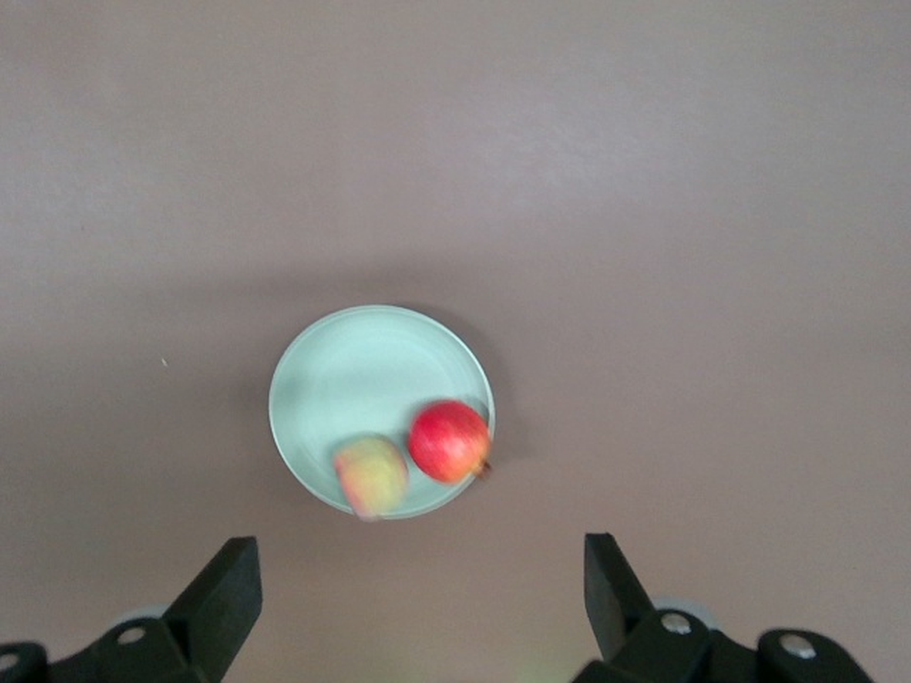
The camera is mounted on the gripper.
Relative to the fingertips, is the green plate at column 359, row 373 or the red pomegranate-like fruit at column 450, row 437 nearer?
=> the red pomegranate-like fruit
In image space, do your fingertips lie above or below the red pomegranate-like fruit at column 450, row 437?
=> below
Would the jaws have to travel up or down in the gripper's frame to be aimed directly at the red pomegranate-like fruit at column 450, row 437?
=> down
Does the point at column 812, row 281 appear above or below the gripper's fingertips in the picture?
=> above
